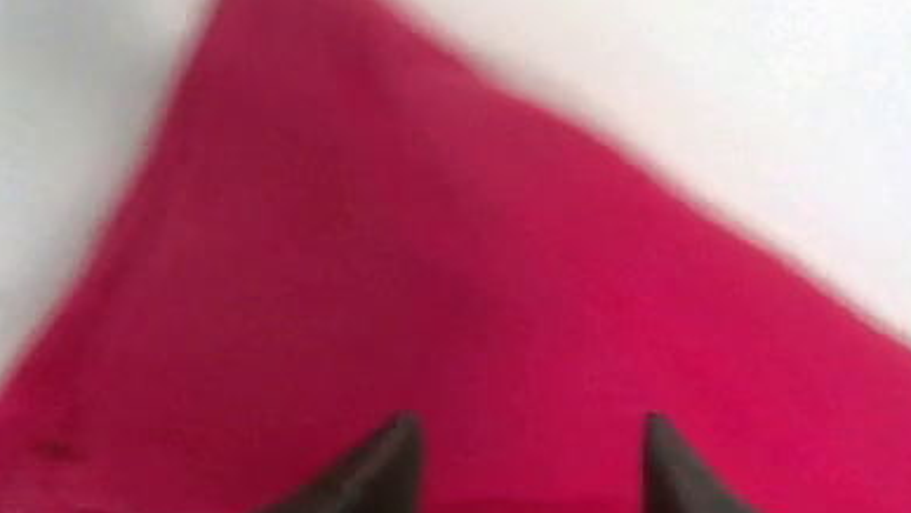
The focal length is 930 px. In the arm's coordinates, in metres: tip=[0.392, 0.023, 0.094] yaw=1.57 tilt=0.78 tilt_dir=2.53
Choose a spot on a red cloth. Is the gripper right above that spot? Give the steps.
Red cloth: pixel (356, 234)
Going straight down, the gripper lands at: (375, 319)
Error right in the picture ≈ -0.004 m
Error up in the picture ≈ 0.021 m
Picture right, in the arm's axes = (cos(yaw), sin(yaw)) = (cos(1.57), sin(1.57)) = (0.001, 1.000)
Picture up, in the arm's axes = (-sin(yaw), cos(yaw)) = (-1.000, 0.001)
Move = error right × picture right + error up × picture up = -0.004 × (0.001, 1.000) + 0.021 × (-1.000, 0.001) = (-0.021, -0.004) m
Goal = tip + move = (0.392, 0.023) + (-0.021, -0.004) = (0.371, 0.019) m
Length of the move = √((-0.021)² + (-0.004)²) = 0.021 m
Lined up (within 0.02 m)? 0.021 ≥ 0.02, so no
